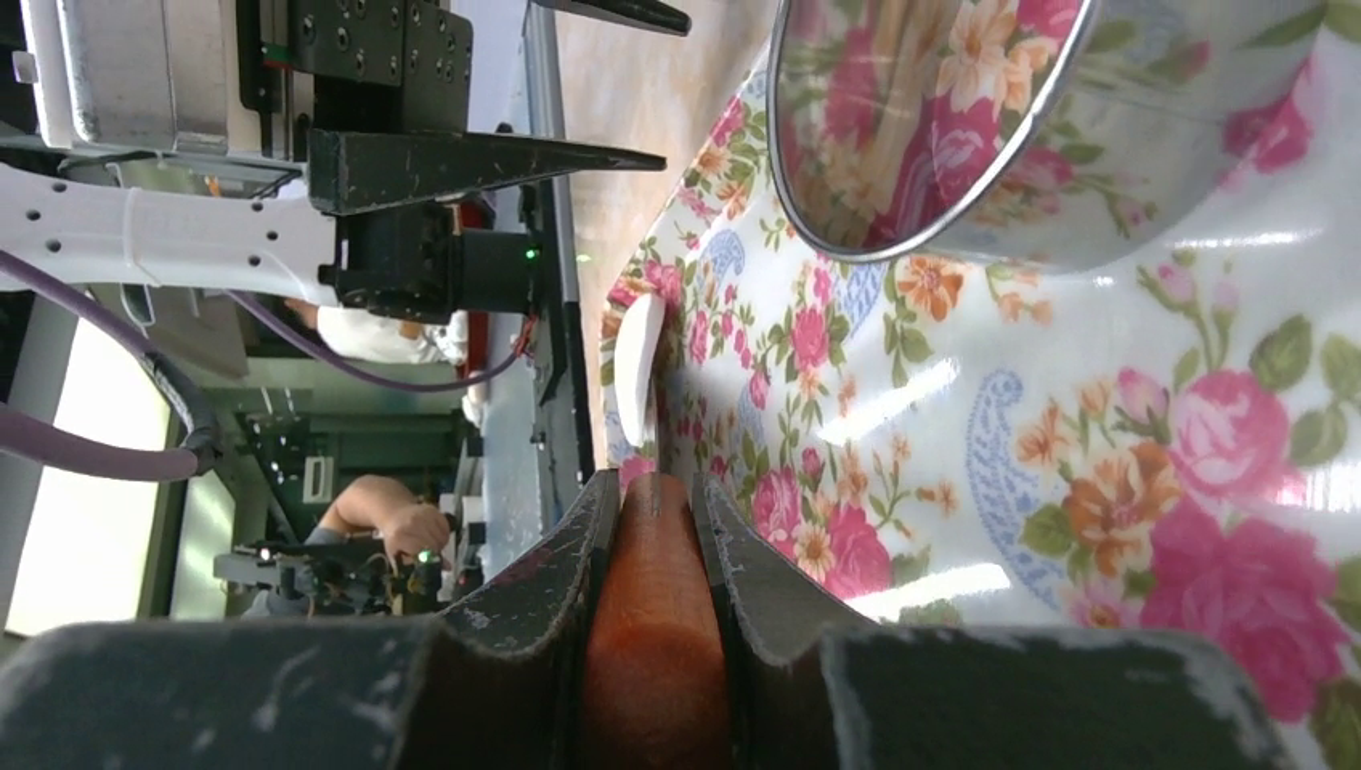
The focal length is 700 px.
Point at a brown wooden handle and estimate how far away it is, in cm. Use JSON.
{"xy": [654, 688], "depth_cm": 7.0}
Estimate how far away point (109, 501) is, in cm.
371.4
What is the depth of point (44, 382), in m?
3.279
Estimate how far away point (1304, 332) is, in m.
0.080
